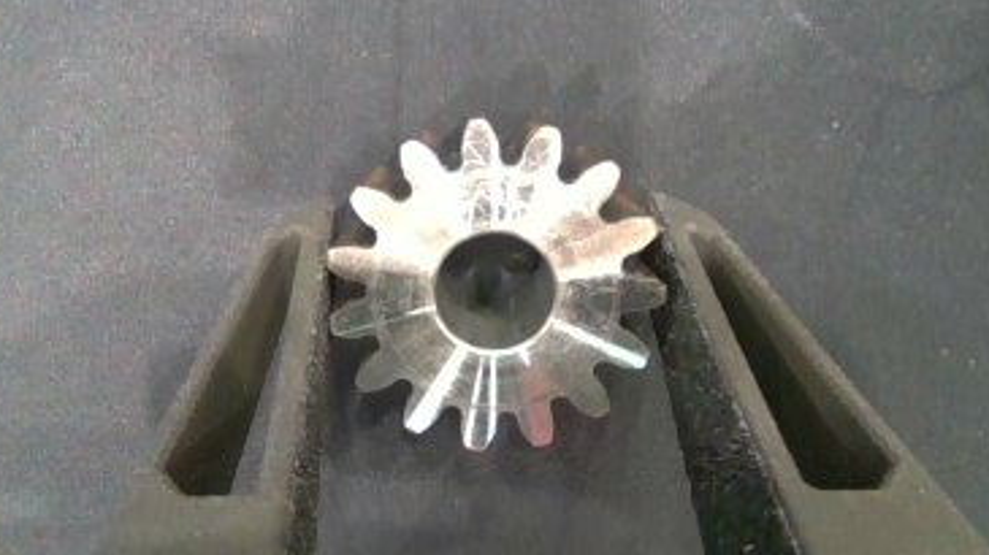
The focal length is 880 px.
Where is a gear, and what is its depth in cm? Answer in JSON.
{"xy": [505, 291], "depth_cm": 11.4}
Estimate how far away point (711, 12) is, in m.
0.121
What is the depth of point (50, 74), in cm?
13.1
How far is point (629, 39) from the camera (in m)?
0.123
